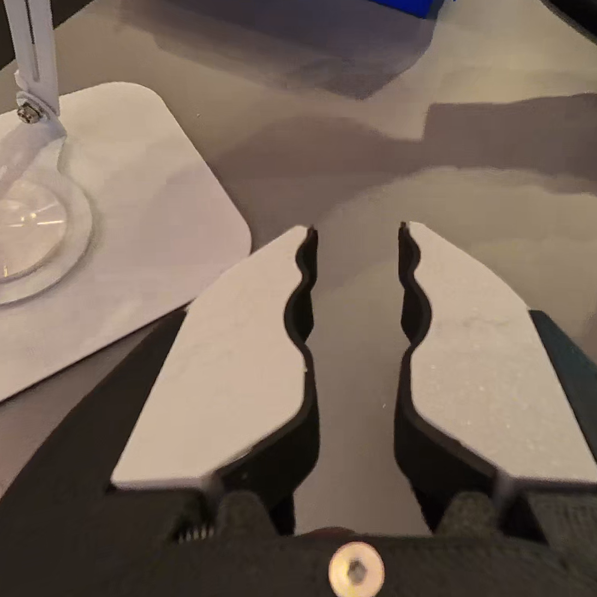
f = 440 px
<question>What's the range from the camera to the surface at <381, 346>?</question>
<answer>It's roughly 0.253 m from the lens.</answer>
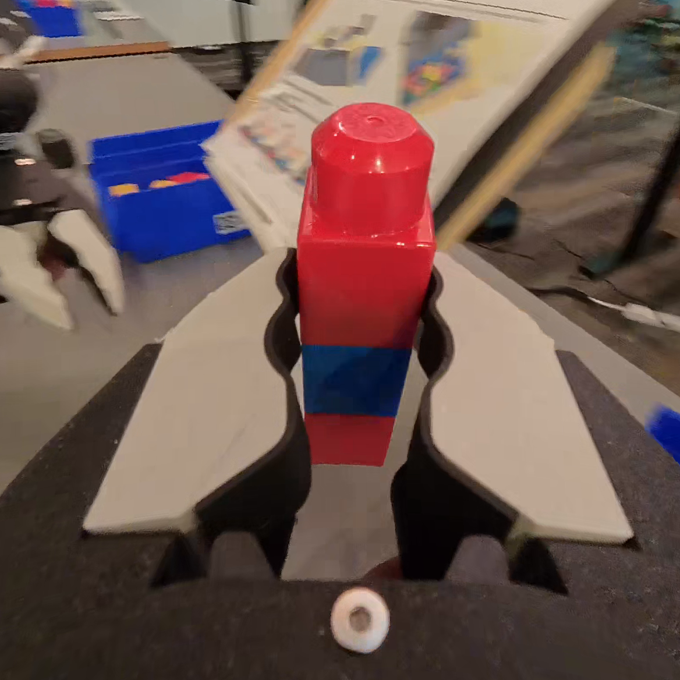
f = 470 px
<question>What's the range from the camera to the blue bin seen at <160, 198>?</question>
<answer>It's roughly 0.557 m from the lens.</answer>
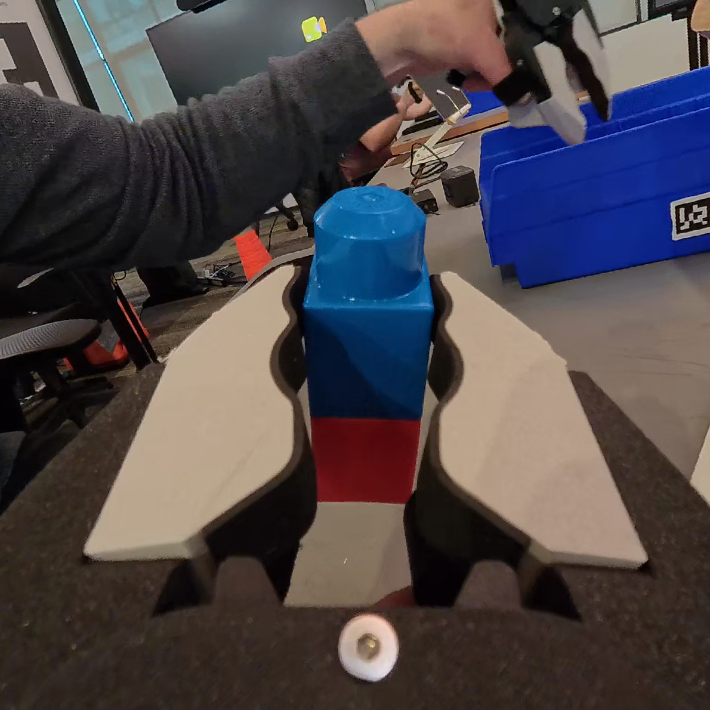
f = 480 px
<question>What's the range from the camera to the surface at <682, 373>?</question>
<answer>It's roughly 0.246 m from the lens.</answer>
